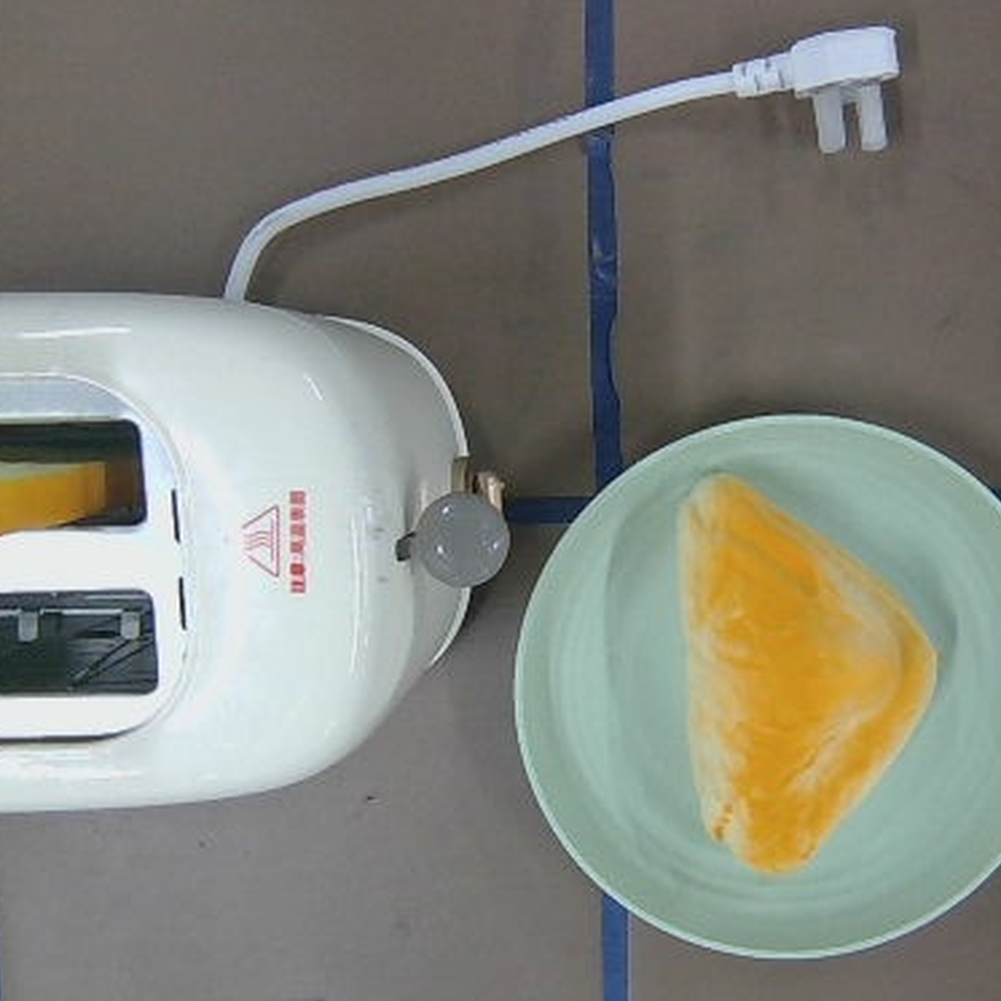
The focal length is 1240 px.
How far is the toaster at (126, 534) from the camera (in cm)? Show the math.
Actual size: about 12.6 cm
Endpoints: (126, 296), (126, 803)
Size in the image = 803 - 296 = 507 px
Depth = focal length * actual size / size in the image = 1240 * 12.6 / 507 = 30.8 cm
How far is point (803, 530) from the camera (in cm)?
43.5
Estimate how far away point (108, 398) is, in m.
0.300
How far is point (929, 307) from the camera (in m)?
0.452
